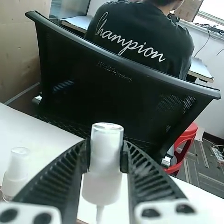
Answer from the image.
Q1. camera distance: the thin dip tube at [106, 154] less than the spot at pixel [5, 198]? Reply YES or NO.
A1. YES

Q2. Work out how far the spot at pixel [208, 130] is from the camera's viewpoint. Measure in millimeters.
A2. 2263 mm

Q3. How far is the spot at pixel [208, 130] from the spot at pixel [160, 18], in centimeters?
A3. 191.2 cm

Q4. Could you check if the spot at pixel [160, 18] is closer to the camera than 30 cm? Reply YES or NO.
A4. NO

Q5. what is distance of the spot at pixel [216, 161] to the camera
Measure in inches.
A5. 76.1 in

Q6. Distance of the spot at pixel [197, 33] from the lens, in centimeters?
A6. 191.0 cm

